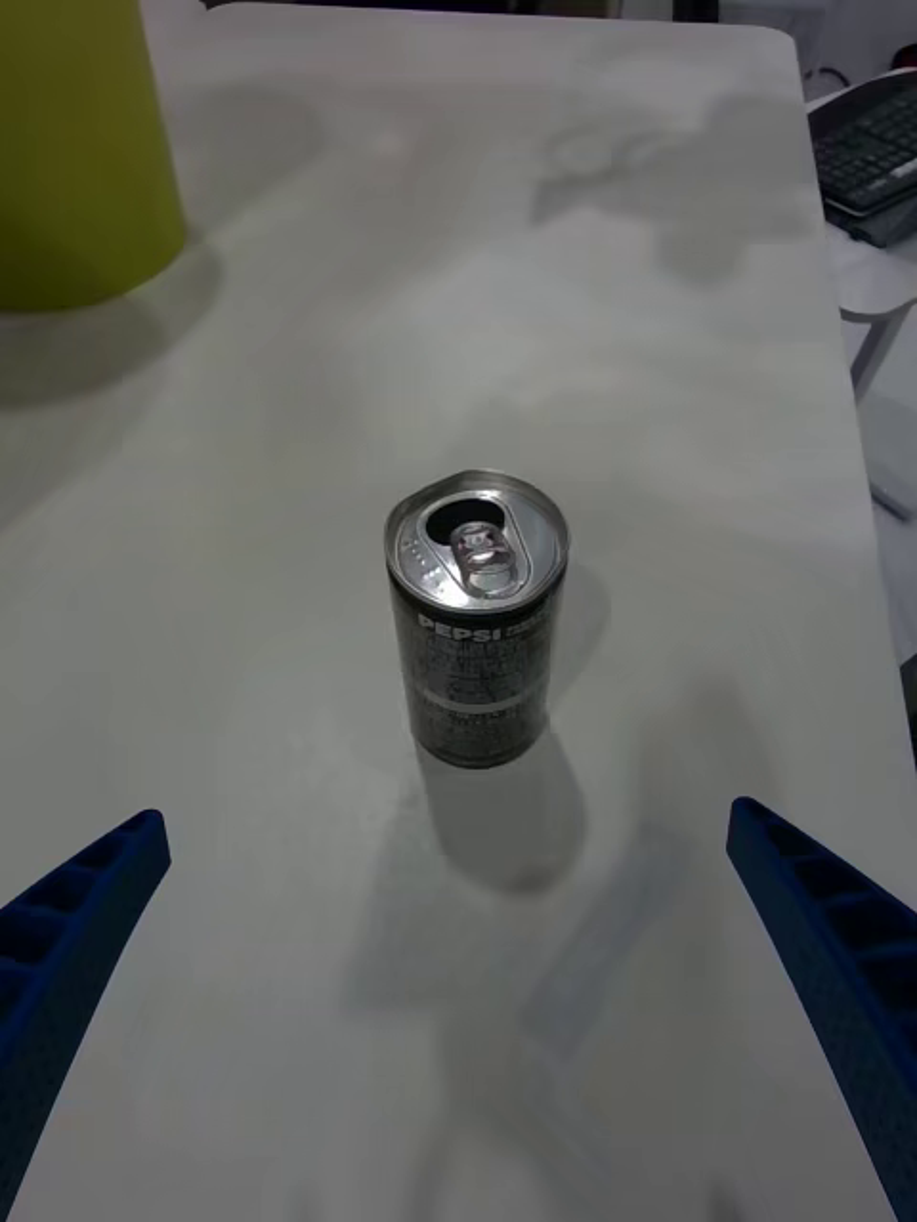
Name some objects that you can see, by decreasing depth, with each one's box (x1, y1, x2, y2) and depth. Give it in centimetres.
black keyboard: [810, 73, 917, 216]; 89.0 cm
yellow-green container: [0, 0, 185, 311]; 43.2 cm

